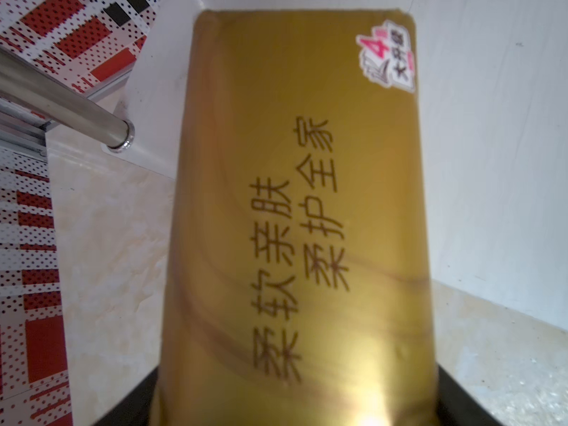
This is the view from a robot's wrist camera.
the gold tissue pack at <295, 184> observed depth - 61 mm
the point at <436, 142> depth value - 153 mm
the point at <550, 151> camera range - 134 mm
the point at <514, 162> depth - 139 mm
